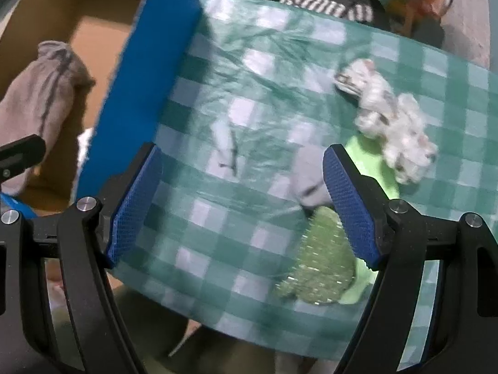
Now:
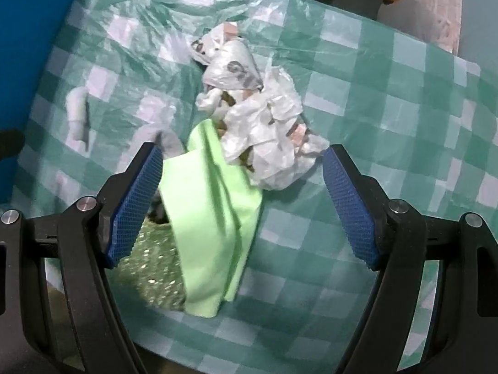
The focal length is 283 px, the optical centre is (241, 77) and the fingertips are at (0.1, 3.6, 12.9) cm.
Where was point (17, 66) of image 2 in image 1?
[148, 98]
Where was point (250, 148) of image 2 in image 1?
[401, 154]
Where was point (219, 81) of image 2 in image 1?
[376, 106]
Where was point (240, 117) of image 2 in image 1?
[395, 131]
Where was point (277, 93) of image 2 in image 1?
[412, 113]
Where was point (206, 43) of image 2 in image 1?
[352, 76]
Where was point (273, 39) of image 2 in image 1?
[391, 71]
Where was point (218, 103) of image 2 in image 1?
[377, 123]
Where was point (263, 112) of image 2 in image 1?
[407, 127]
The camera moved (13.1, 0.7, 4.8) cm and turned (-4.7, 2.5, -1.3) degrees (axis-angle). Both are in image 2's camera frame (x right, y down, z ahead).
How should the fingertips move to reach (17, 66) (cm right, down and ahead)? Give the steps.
In image 1: (148, 98)
Lens distortion: too large to triangulate
Estimated depth ≈ 23.0 cm
Right of the camera ≈ -23.8 cm
Down from the camera ≈ -1.2 cm
Offset = (right, down, depth) - fingertips = (-23.8, -1.2, 23.0) - (0.1, 3.6, 12.9) = (-23.9, -4.8, 10.1) cm
Would the fingertips close on that exact spot? no
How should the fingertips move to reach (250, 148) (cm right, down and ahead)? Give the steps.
In image 1: (401, 154)
Lens distortion: too large to triangulate
Estimated depth ≈ 18.8 cm
Right of the camera = (x - centre x) × depth / focal length = (250 - 241) × 18.8 / 283 = 0.6 cm
Down from the camera = (y - centre y) × depth / focal length = (148 - 77) × 18.8 / 283 = 4.7 cm
Offset = (right, down, depth) - fingertips = (0.6, 4.7, 18.8) - (0.1, 3.6, 12.9) = (0.5, 1.1, 5.9) cm
Would the fingertips close on that exact spot? no
